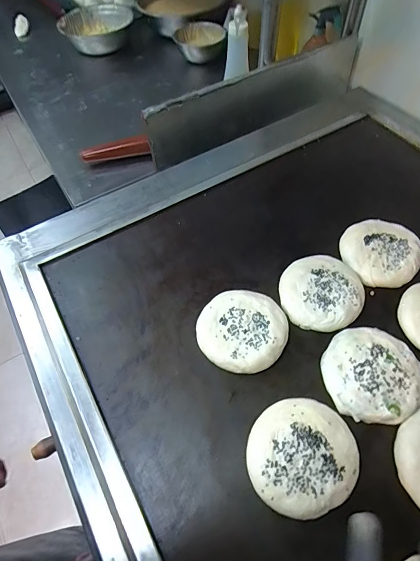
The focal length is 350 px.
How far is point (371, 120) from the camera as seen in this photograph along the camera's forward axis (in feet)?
2.511

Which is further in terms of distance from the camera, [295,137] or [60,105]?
[60,105]

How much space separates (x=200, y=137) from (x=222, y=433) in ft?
2.111

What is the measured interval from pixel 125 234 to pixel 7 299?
21.9 centimetres

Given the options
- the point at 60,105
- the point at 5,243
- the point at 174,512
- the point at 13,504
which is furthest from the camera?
the point at 13,504

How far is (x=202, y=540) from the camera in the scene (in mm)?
372

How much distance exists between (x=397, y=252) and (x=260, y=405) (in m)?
0.319

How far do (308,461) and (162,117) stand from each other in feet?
2.137

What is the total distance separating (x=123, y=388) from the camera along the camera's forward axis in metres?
0.466

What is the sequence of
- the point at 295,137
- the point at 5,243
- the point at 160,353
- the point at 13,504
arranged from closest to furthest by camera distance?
the point at 160,353, the point at 5,243, the point at 295,137, the point at 13,504

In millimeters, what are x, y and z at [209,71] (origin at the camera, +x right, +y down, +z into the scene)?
(-1, -674, 1120)

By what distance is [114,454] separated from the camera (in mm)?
421

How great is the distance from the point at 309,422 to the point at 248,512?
0.119m

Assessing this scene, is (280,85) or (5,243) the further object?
(280,85)

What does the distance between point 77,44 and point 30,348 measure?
1.055m

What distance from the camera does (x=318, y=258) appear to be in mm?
539

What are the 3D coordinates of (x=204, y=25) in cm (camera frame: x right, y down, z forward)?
(-1.6, -76.4, 103.7)

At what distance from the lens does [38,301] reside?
554mm

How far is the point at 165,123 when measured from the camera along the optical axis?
71.9 centimetres

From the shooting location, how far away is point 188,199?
0.651m

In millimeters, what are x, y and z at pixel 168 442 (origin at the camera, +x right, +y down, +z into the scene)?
(-52, 201, 429)

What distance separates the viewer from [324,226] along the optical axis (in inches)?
23.04

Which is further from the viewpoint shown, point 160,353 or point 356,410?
point 160,353
